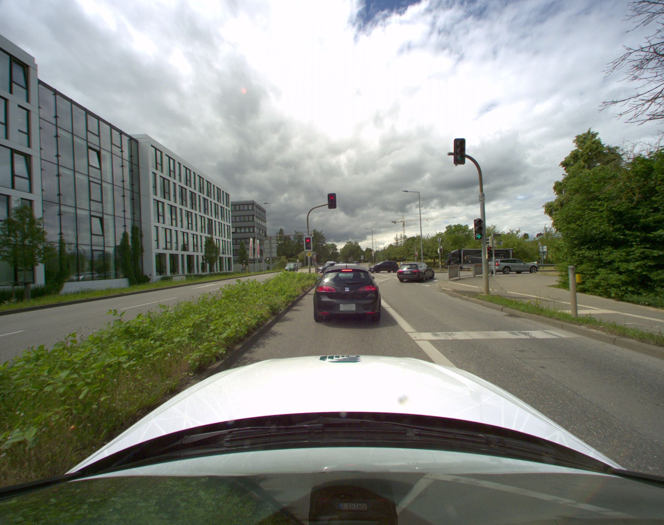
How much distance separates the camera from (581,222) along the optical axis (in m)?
11.4

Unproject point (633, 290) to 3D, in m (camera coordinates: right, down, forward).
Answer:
(10.66, 1.03, 8.91)

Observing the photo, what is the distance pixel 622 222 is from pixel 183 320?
1515 centimetres

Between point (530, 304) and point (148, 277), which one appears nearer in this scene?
point (530, 304)

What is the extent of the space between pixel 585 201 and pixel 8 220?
3088cm

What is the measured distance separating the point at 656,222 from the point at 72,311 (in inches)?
842

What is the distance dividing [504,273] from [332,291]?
2354 cm

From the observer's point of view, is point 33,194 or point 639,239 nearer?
point 639,239

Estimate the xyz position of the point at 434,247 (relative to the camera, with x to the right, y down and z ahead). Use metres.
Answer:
(17.74, -2.40, 45.14)

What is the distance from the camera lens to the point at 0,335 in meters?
5.93

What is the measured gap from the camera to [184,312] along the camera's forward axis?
20.1 ft

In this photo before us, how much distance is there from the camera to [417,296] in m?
10.6

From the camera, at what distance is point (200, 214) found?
43.8 metres

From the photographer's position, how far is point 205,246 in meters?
36.4

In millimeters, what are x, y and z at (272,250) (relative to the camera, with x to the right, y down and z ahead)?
(-11221, -1803, 43809)

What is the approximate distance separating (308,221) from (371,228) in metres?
49.3

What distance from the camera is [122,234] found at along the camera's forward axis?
29210 mm

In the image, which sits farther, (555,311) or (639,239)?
(639,239)

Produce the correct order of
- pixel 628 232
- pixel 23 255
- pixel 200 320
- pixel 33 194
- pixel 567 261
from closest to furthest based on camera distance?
pixel 200 320, pixel 628 232, pixel 567 261, pixel 23 255, pixel 33 194

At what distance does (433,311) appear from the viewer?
7.53 metres

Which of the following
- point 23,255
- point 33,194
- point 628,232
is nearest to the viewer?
point 628,232

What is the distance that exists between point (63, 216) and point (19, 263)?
1032 cm

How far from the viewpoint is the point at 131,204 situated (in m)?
31.8
